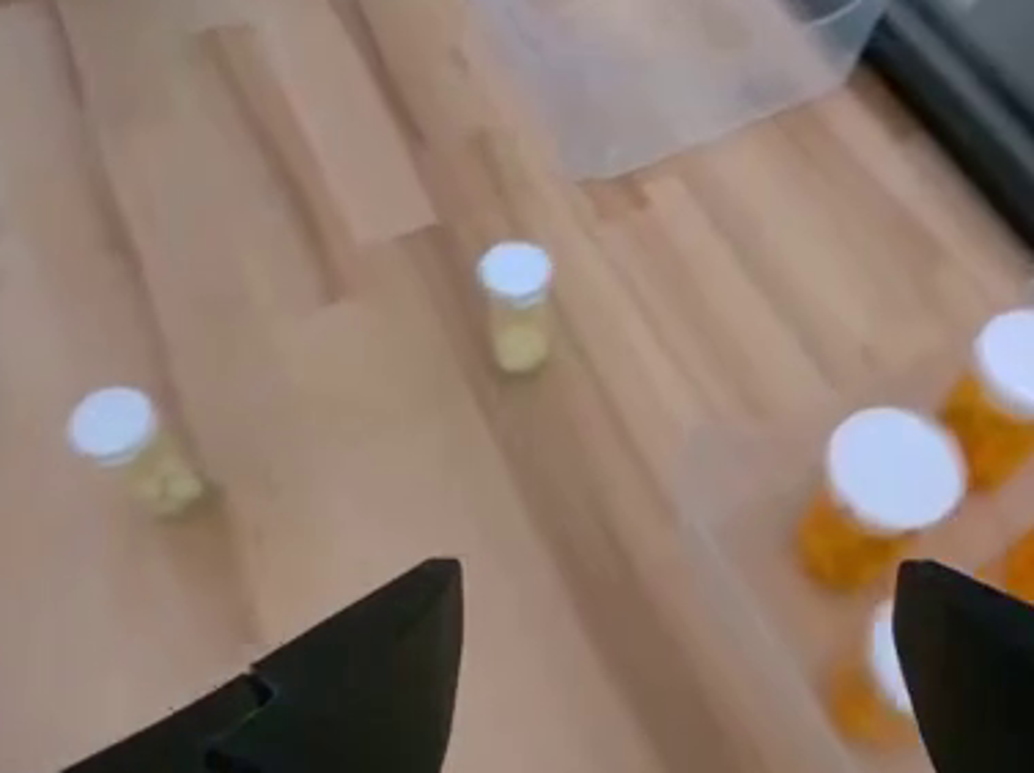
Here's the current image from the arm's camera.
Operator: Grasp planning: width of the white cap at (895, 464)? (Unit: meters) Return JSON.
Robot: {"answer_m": 0.045}
